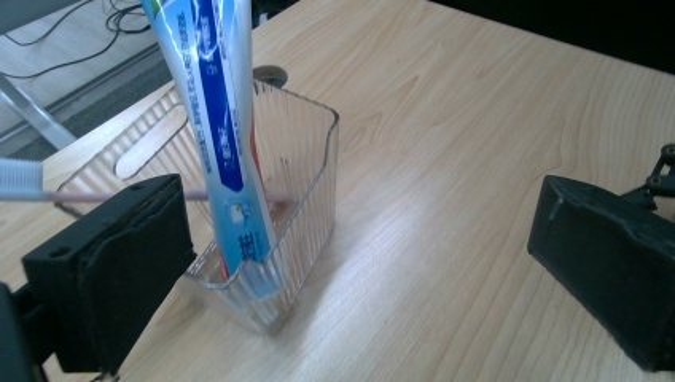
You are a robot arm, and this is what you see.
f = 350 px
sensor-to-flat pale wooden stick near (150, 144) distance (cm): 18.6
estimated 3D distance, the flat pale wooden stick near (150, 144) to the spot at (333, 298) (cm): 14.7
the spot at (285, 34) camera range (cm): 42.4
larger camera distance the spot at (263, 194) or the spot at (333, 298): spot at (333, 298)
the spot at (524, 265) behind the spot at (132, 290) (depth) (cm): 17.8
lens-to-spot at (597, 118) distance (cm): 32.3
viewer distance to the spot at (152, 58) (cm): 140.3
